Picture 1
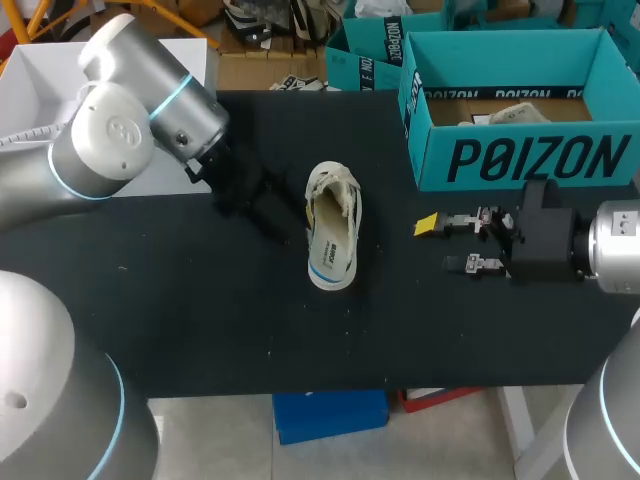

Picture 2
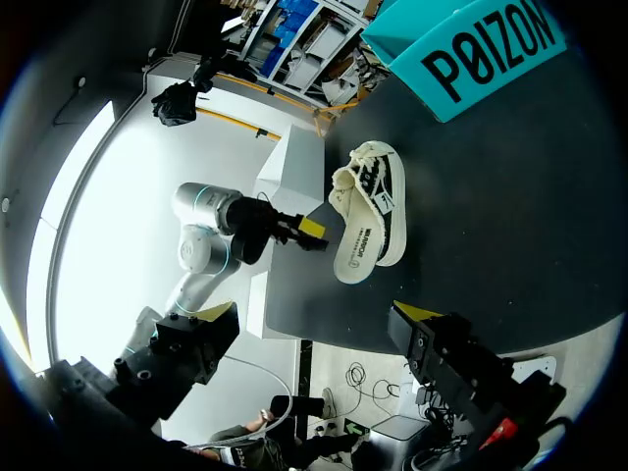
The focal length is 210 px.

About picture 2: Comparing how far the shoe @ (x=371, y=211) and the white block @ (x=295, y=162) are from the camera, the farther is the white block.
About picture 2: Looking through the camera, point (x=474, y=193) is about 22.3cm away.
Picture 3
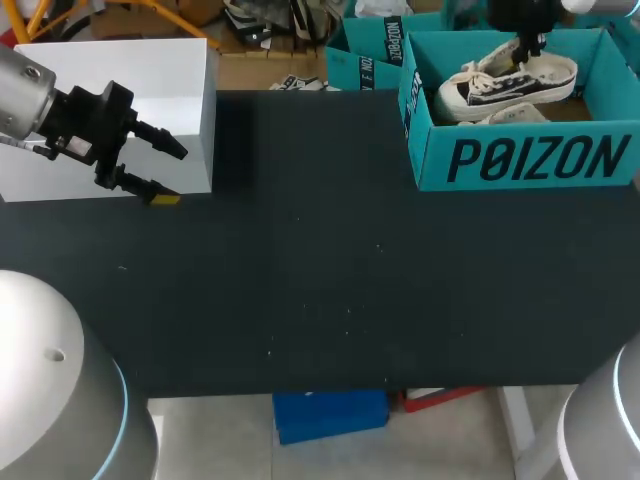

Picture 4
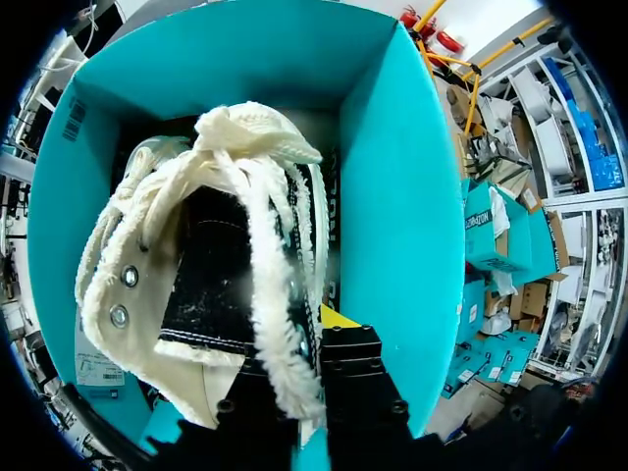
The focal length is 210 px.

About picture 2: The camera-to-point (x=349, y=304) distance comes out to 39.5cm.
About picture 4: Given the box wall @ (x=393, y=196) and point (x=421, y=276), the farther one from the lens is the box wall @ (x=393, y=196).
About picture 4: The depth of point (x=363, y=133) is 15.1cm.
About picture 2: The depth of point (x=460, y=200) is 24.3cm.
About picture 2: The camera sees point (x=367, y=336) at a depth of 33.1cm.
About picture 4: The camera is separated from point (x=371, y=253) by 14.2cm.
